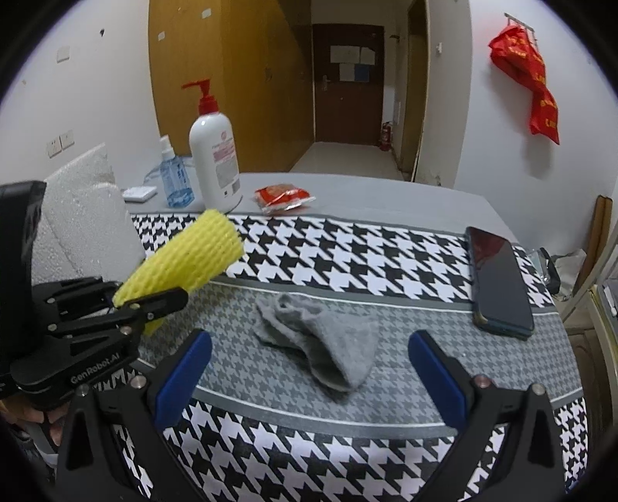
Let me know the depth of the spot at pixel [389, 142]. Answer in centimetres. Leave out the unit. 301.5
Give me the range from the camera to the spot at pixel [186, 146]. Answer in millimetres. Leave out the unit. 1283
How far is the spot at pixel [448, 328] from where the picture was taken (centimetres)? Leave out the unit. 17.5
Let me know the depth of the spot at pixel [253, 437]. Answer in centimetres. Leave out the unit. 12.0
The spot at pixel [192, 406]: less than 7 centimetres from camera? No.
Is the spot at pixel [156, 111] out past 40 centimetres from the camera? Yes.
